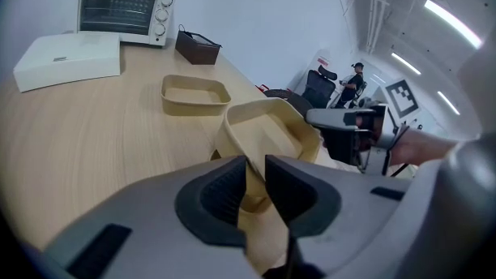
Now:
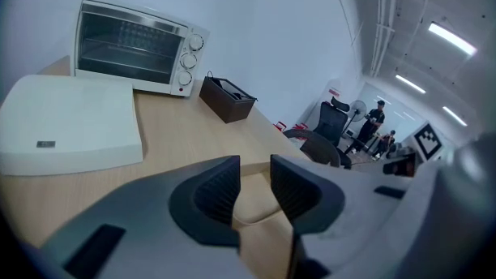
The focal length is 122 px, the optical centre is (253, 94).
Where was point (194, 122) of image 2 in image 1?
[165, 61]
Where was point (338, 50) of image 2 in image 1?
[327, 19]
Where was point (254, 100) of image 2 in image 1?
[219, 46]
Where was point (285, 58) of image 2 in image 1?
[265, 21]
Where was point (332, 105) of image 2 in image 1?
[320, 74]
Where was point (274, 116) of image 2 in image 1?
[258, 80]
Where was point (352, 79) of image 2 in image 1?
[345, 52]
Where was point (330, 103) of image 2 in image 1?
[317, 71]
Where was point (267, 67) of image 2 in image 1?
[245, 29]
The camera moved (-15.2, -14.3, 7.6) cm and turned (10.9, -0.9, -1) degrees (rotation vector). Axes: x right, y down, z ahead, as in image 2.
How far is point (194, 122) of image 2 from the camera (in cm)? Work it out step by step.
Match in image 1: (165, 61)
Lens distortion: too large to triangulate
Estimated depth ~ 35.7 cm
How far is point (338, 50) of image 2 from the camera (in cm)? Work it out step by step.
Match in image 1: (327, 19)
Lens distortion: too large to triangulate
Estimated depth ~ 161.8 cm
